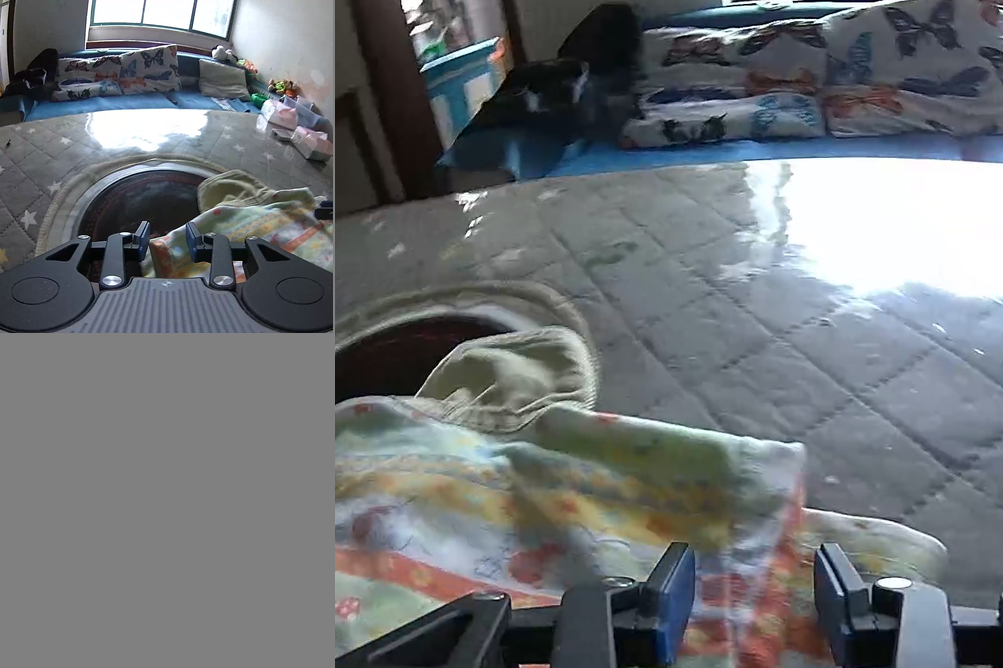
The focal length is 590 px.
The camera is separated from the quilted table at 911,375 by 0.23 meters.
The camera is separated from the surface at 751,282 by 0.32 meters.
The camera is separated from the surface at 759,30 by 1.61 meters.
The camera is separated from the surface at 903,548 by 0.15 meters.
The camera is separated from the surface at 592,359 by 0.29 meters.
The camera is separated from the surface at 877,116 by 1.51 meters.
